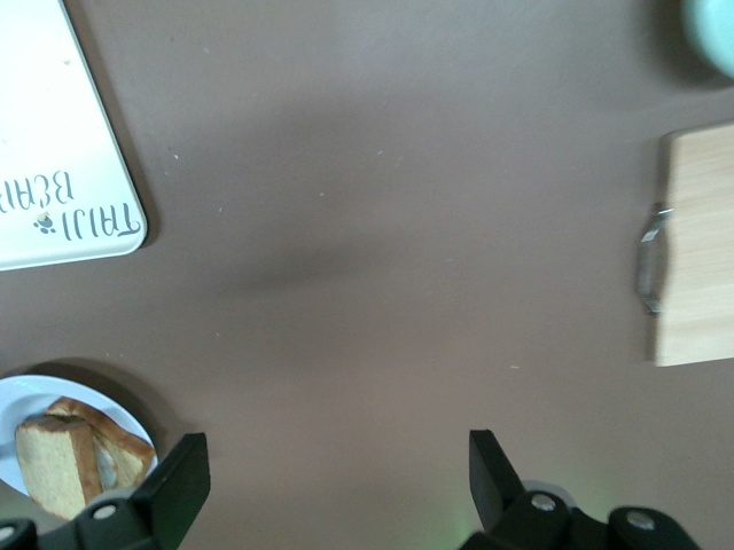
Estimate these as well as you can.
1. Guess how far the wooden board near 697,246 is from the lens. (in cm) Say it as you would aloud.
Forty centimetres.
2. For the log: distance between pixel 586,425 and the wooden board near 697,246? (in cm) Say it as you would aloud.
Twenty-three centimetres.
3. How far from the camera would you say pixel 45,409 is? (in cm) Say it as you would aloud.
Fifty-three centimetres.
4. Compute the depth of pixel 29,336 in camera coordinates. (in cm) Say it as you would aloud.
Forty-nine centimetres.
